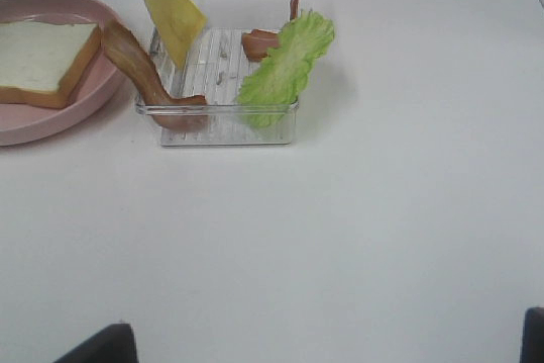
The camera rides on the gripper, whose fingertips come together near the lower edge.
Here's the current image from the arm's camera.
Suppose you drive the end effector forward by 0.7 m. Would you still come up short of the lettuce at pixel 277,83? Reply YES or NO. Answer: NO
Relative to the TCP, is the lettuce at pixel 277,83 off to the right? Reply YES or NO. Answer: NO
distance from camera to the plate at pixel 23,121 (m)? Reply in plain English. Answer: Estimated at 0.451 m.
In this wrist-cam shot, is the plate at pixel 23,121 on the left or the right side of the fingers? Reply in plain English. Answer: Confirmed: left.
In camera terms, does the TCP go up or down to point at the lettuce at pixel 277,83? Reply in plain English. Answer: I'd say up.
